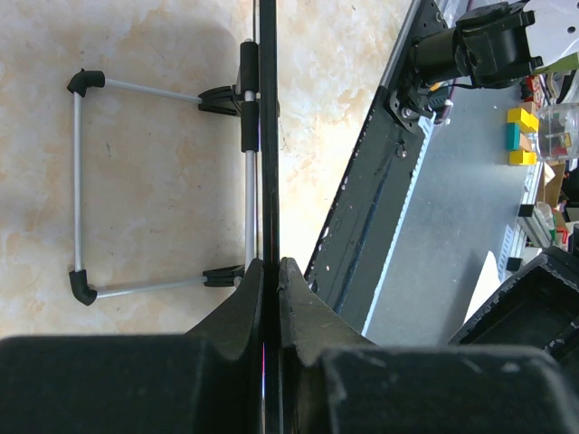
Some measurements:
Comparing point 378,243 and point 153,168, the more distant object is point 378,243.
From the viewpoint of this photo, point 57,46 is 24.7 cm away.
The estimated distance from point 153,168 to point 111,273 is 8.3 cm.
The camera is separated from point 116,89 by 27.4 cm.
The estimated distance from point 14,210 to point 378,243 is 38.7 cm.
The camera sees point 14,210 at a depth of 23.4 cm.
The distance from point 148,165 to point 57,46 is 9.7 cm.
